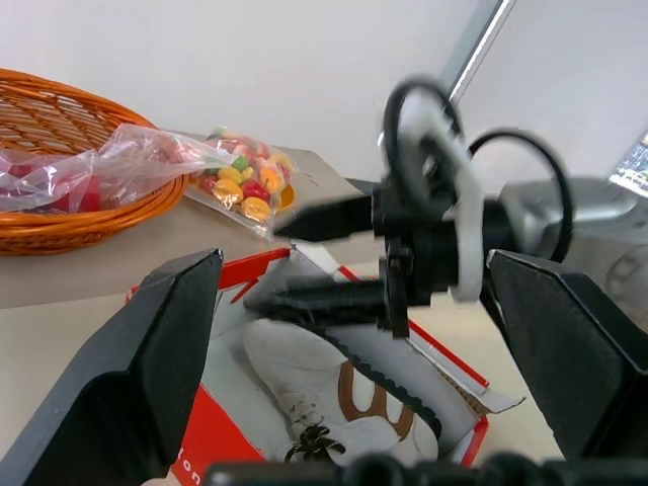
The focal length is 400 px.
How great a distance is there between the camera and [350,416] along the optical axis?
250 millimetres

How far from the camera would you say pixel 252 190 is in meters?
0.500

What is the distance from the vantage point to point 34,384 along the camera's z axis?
0.243 metres

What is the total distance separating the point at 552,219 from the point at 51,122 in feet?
1.640

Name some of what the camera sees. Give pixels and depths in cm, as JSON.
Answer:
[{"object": "white shoe", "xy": [324, 381], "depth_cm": 26.3}]

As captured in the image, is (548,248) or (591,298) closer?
(591,298)

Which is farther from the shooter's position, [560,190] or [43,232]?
[43,232]

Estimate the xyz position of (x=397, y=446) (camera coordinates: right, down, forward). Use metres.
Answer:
(0.047, 0.126, 0.246)

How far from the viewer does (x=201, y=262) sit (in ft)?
0.299

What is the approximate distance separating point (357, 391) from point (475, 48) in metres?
1.059

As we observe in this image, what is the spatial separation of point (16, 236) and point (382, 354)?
266mm

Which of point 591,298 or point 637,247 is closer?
point 591,298

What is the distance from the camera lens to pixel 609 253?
0.653ft

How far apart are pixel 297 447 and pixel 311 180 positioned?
53.6cm

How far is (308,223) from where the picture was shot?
245 millimetres

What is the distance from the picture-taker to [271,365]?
0.896 ft

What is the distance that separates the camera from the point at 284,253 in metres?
0.336

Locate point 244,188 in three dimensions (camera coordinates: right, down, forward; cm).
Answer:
(-9.5, -6.8, 49.9)
